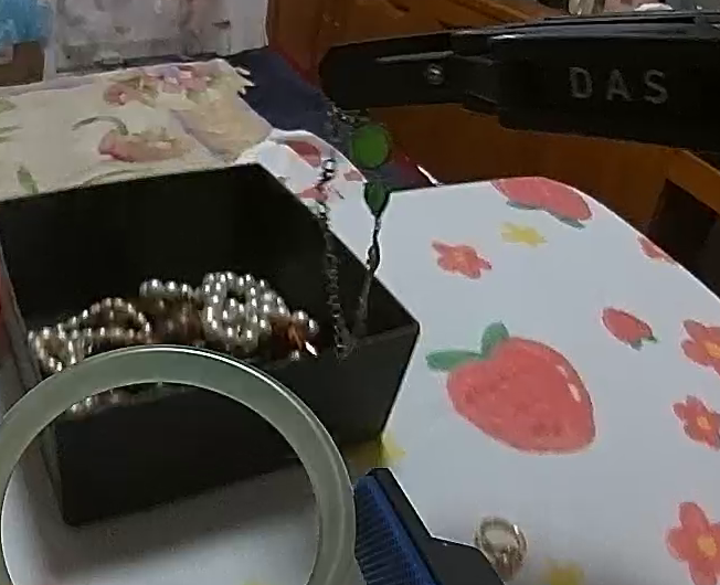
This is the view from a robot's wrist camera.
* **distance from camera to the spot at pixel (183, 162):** 1.051m.
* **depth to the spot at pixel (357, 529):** 0.119m.
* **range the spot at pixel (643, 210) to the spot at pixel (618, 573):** 1.247m.
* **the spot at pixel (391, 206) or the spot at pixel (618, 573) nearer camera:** The spot at pixel (618, 573).
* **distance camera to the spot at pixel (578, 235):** 0.452m.
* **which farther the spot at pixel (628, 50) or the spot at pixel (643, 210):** The spot at pixel (643, 210).
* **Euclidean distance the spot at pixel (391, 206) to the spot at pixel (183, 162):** 0.713m.
